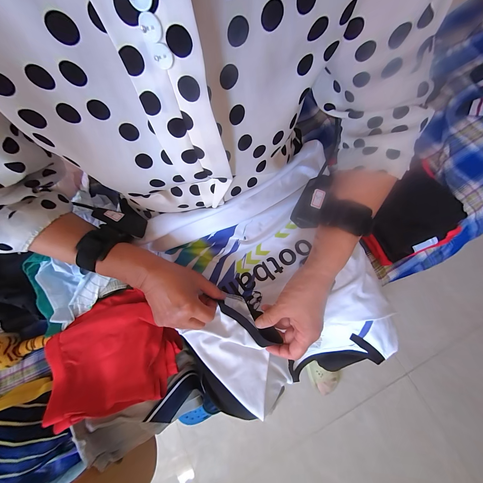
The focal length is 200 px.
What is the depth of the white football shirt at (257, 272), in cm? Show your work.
Edges: (165, 215), (262, 419)
True size ≈ 37.0 cm
Size in pixels = √((262 - 165)² + (419 - 215)²) = 226 px
Distance from the camera = focal length · true size / size in pixels = 200 · 37.0 / 226 = 32.7 cm
